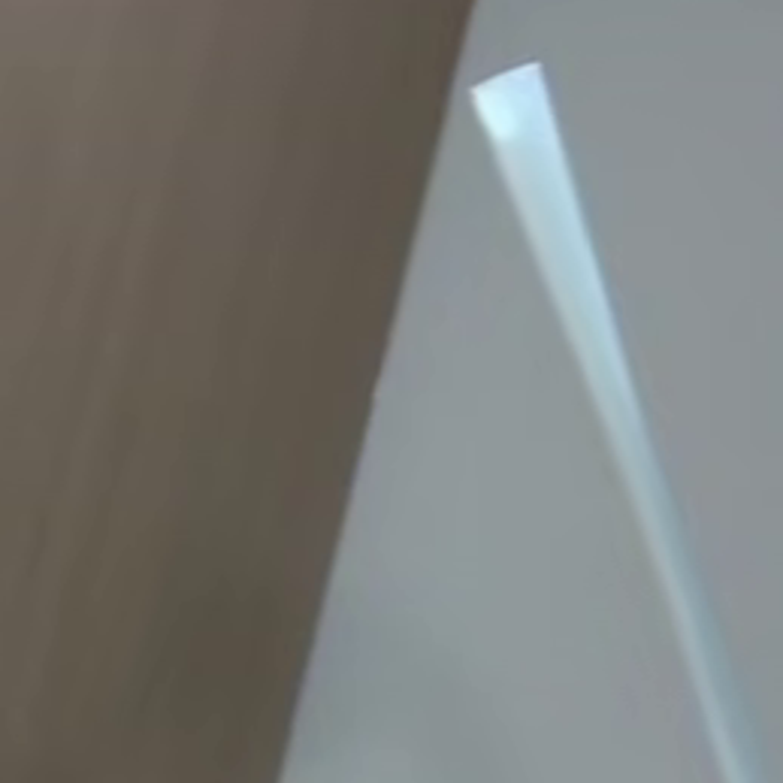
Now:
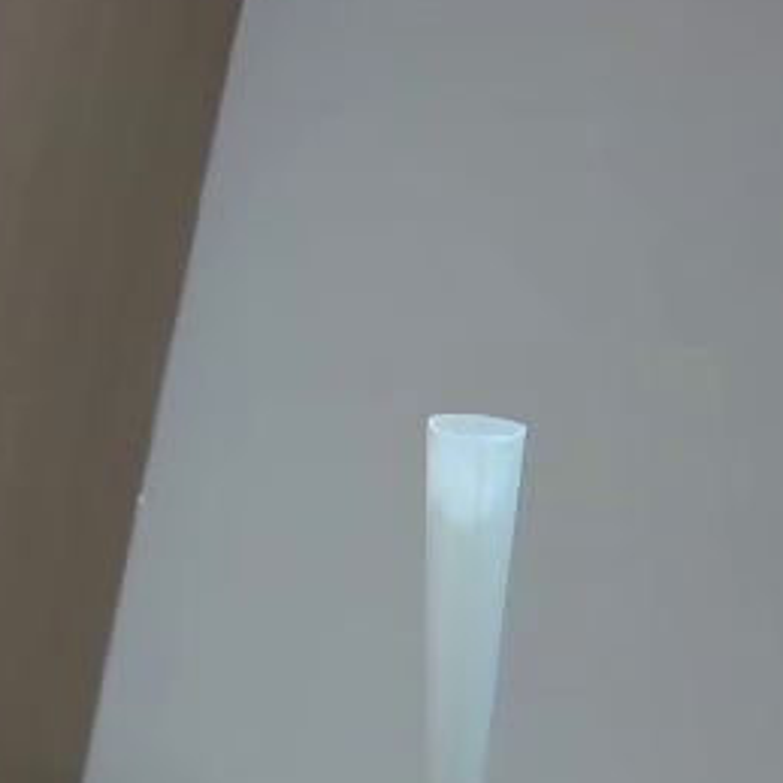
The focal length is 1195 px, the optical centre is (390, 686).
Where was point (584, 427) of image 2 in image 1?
out of view
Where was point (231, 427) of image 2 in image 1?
[475, 283]
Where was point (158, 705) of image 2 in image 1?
[393, 543]
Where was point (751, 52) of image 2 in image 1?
out of view
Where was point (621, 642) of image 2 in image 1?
out of view
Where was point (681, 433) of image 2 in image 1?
out of view
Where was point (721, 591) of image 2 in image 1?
out of view
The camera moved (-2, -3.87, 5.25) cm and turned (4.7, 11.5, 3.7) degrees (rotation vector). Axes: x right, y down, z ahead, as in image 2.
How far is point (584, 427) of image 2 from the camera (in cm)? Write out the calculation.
In image 1: out of view, so can't triangulate
Depth ≈ 76.8 cm
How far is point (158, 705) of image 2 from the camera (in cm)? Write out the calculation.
In image 1: (393, 543)
Lens distortion: small
Corrected for the turn = (393, 543) rotated by (-4.7, -11.5, -3.7) degrees = (145, 648)
Parallax in y = 648 - 705 = -57 px
Pixels from centre = 648 - 686 = -38 px
Depth = (focal length * move down - pixels from centre * move ahead) / parallax = (1195 * (-3.87) - (-38) * 5.25) / (-57) = (-4624.65 - (-199.5)) / (-57) = -4425.15 / (-57) = 77.6 cm
